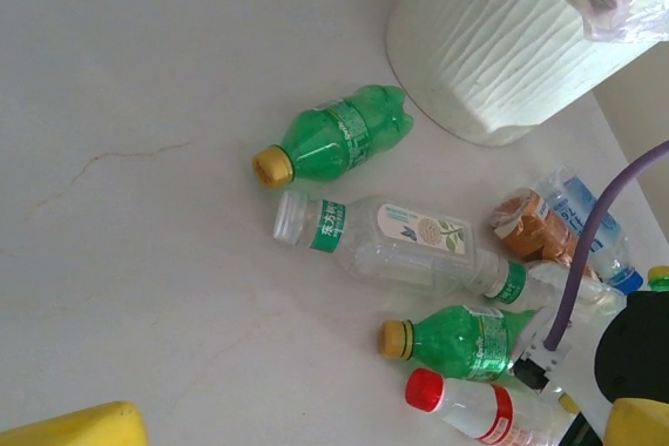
Operator: Ranking the objects by how close they appear to the image's bottom edge, closest first, does the green bottles at [460, 338] rank above the red-capped bottle at [484, 409]?
Robot: no
Operator: Once the photo is flipped top to bottom, which side of the frame holds the green bottles at [460, 338], right or left?
Robot: right
